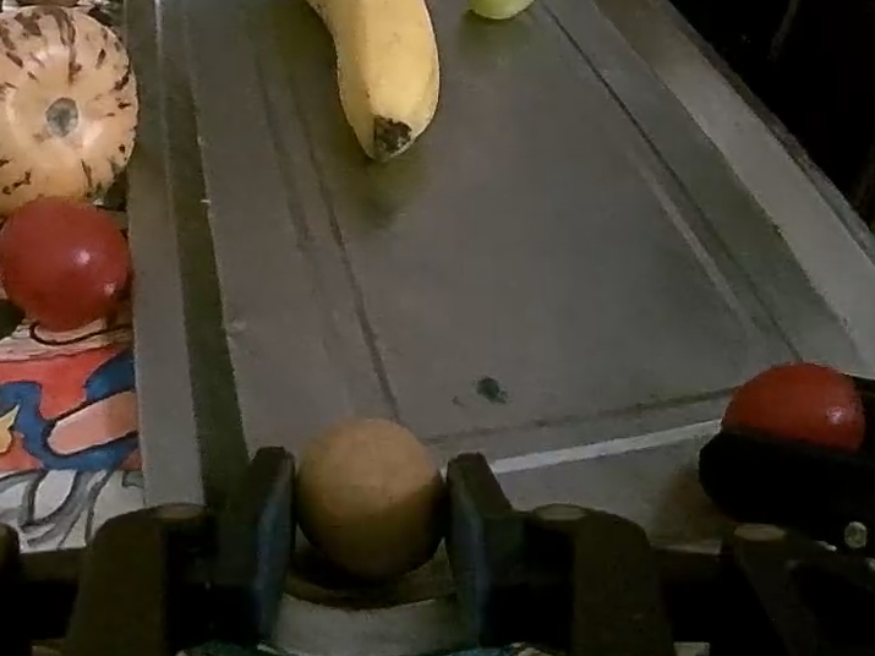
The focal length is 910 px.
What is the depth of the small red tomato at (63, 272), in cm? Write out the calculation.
Real size ≈ 3.1 cm
Opposite edges: (63, 197), (63, 335)
Size in the image = 335 - 197 = 138 px
Depth = focal length · real size / size in the image = 910 · 3.1 / 138 = 20.4 cm
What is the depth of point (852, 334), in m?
0.23
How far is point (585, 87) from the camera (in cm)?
30.9
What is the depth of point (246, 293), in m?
0.22
